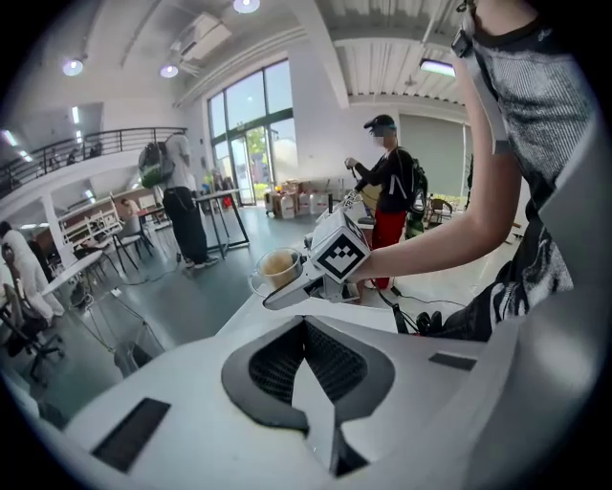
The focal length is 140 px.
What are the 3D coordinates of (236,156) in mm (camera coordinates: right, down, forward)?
(-2256, -2900, 4219)

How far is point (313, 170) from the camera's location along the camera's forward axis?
341.1 centimetres

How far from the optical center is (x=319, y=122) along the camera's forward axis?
2.835m

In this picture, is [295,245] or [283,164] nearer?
[295,245]

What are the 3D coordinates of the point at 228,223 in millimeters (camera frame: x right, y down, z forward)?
(-1693, -426, 3024)

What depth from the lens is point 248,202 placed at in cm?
485.1

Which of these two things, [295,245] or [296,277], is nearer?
[296,277]

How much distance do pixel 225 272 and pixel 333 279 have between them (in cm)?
149.7

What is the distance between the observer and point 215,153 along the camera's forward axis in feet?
14.416

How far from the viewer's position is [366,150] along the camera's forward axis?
2798 mm

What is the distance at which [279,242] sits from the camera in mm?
2002

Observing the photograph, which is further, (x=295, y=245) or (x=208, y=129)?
(x=208, y=129)

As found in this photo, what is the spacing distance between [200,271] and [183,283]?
0.243 metres

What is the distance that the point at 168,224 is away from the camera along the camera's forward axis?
202.9 cm

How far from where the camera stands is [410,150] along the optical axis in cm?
255.8

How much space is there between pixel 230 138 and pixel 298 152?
271.5cm

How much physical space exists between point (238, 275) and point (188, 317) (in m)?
0.596

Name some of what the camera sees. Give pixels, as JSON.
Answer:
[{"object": "railed gallery", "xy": [86, 148]}]
